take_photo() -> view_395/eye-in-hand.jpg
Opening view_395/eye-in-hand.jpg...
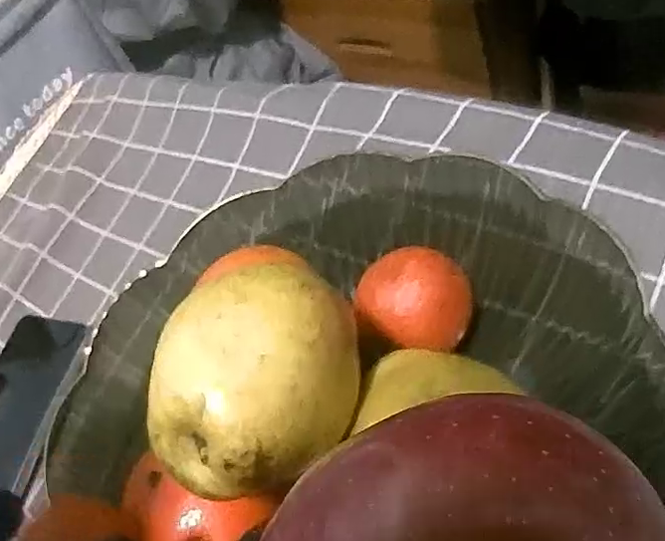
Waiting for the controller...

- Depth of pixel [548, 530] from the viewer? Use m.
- About 0.070 meters
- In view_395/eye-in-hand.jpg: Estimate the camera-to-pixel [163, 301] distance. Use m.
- About 0.279 meters
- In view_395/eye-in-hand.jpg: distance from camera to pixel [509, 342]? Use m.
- About 0.230 meters
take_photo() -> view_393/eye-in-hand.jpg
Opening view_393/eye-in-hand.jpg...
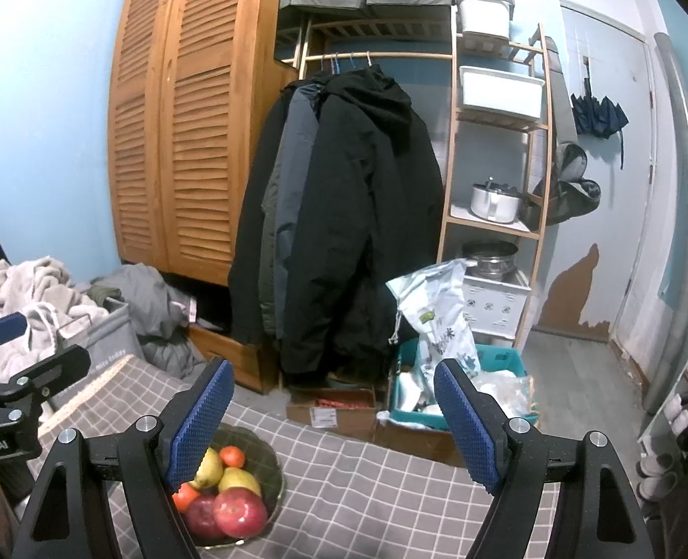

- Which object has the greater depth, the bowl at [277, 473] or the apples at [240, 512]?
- The bowl
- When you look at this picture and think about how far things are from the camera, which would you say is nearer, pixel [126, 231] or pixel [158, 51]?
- Pixel [158, 51]
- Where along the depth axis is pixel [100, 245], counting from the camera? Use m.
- About 1.007 meters
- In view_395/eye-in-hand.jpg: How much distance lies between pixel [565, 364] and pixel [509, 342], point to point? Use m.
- About 0.027 meters
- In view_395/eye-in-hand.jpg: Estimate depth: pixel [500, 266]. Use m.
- About 0.247 meters
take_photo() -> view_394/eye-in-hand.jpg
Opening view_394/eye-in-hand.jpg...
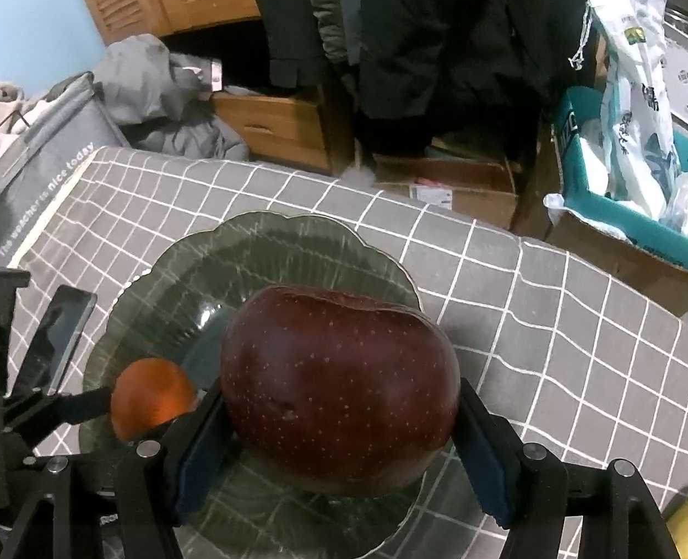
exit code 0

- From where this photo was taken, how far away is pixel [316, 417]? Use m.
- About 0.076 meters
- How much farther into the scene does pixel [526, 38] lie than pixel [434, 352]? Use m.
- About 0.230 meters
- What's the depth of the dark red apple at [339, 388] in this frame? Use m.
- About 0.077 meters
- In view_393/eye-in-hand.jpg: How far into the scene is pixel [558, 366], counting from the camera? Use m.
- About 1.249 meters
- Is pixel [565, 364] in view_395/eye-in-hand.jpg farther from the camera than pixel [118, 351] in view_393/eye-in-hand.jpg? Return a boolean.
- False
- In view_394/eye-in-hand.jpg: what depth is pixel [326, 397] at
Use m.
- About 0.076 meters
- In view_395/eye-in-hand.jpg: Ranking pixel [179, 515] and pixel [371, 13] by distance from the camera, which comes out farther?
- Pixel [371, 13]
